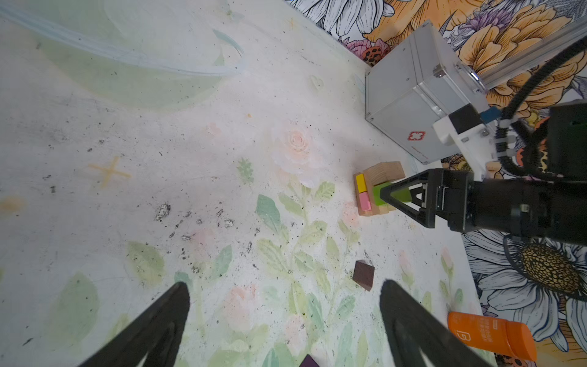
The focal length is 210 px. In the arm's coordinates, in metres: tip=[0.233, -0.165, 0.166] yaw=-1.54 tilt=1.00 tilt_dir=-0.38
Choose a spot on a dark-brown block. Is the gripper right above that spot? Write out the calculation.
Dark-brown block: at (363, 274)
Spot straight below the gripper: (204, 284)
Error right in the picture ~ 0.235 m
Error up in the picture ~ 0.007 m
Picture right, in the arm's axes = (cos(yaw), sin(yaw)) = (cos(-1.54), sin(-1.54)) = (0.031, -1.000)
Picture up, in the arm's axes = (-sin(yaw), cos(yaw)) = (1.000, 0.031)
Move = error right * picture right + error up * picture up = 0.235 * (0.031, -1.000) + 0.007 * (1.000, 0.031) = (0.014, -0.235) m
Goal = tip + move = (0.233, -0.165) + (0.014, -0.235) = (0.247, -0.400) m
Length of the move = sqrt(0.014**2 + (-0.235)**2) = 0.235 m
Lined up (within 0.02 m)? 0.235 >= 0.02, so no
